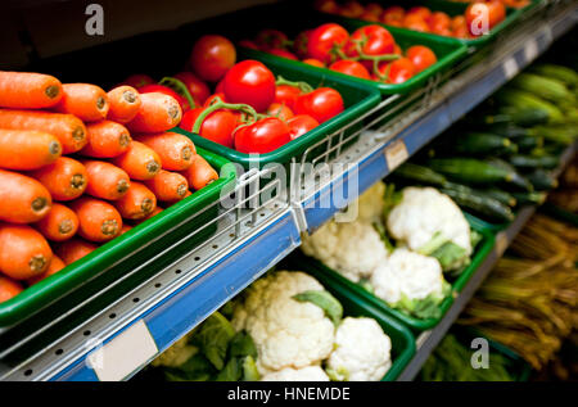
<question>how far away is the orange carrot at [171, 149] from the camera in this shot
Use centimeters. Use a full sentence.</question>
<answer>The orange carrot at [171, 149] appears at a camera distance of 60.6 cm.</answer>
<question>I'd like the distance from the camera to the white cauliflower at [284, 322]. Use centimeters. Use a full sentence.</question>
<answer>Seen from the camera, the white cauliflower at [284, 322] lies at a depth of 86.8 cm.</answer>
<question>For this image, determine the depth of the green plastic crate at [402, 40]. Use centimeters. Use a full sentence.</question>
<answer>Along the camera's viewing axis, the green plastic crate at [402, 40] is 108.6 cm out.</answer>
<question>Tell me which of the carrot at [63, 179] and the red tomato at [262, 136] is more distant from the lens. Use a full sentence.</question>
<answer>Of the carrot at [63, 179] and the red tomato at [262, 136], the one sitting further away is the red tomato.</answer>
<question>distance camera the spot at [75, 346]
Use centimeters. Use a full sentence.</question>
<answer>From the viewpoint of this photo, the spot at [75, 346] is 55.3 cm away.</answer>
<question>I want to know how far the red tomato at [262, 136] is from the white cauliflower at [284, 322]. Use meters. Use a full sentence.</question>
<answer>The distance of the red tomato at [262, 136] from the white cauliflower at [284, 322] is about 0.309 m.</answer>
